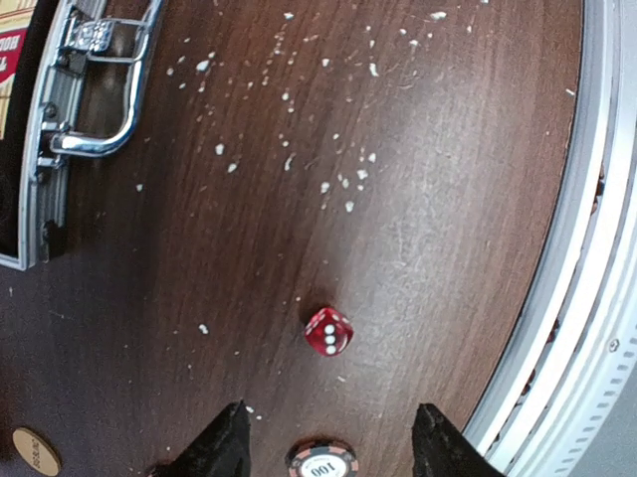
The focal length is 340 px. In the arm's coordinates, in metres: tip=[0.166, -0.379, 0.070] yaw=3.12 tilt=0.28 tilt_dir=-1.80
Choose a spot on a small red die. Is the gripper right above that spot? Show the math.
Small red die: pixel (328, 330)
Going straight down, the gripper lands at: (324, 356)
Error right in the picture ~ 0.002 m
Error up in the picture ~ 0.012 m
Picture right, in the arm's axes = (cos(yaw), sin(yaw)) = (cos(3.12), sin(3.12)) = (-1.000, 0.022)
Picture up, in the arm's axes = (-sin(yaw), cos(yaw)) = (-0.022, -1.000)
Move = error right * picture right + error up * picture up = 0.002 * (-1.000, 0.022) + 0.012 * (-0.022, -1.000) = (-0.002, -0.012) m
Goal = tip + move = (0.166, -0.379) + (-0.002, -0.012) = (0.164, -0.391) m
Distance to move = sqrt((-0.002)**2 + (-0.012)**2) = 0.012 m
Lined up (within 0.02 m)? 0.012 < 0.02, so yes
